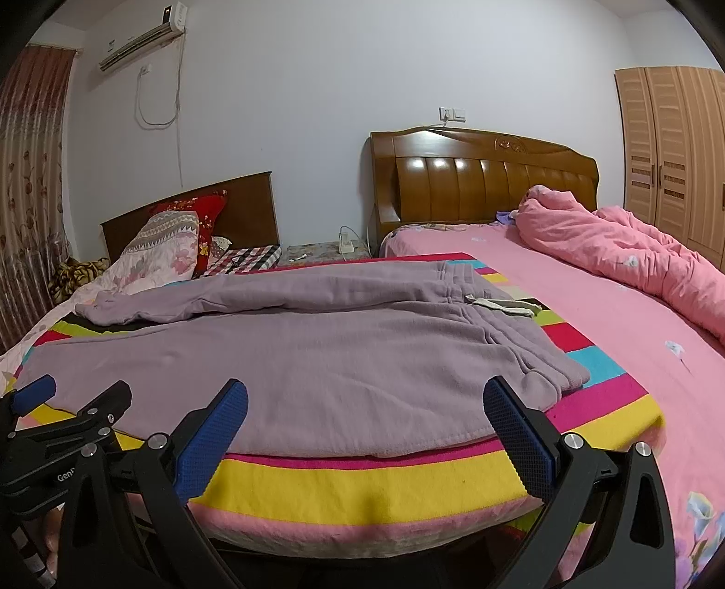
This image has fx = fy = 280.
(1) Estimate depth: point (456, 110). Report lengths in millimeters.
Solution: Approx. 1435 millimeters.
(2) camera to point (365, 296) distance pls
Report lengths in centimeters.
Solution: Approx. 39.2 centimeters.
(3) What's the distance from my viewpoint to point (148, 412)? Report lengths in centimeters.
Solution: Approx. 21.2 centimeters.
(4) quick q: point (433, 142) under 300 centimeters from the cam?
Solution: Yes.
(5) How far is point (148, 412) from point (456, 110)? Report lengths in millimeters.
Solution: Approx. 1937 millimeters.
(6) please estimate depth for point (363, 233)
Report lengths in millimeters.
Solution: Approx. 1717 millimeters.
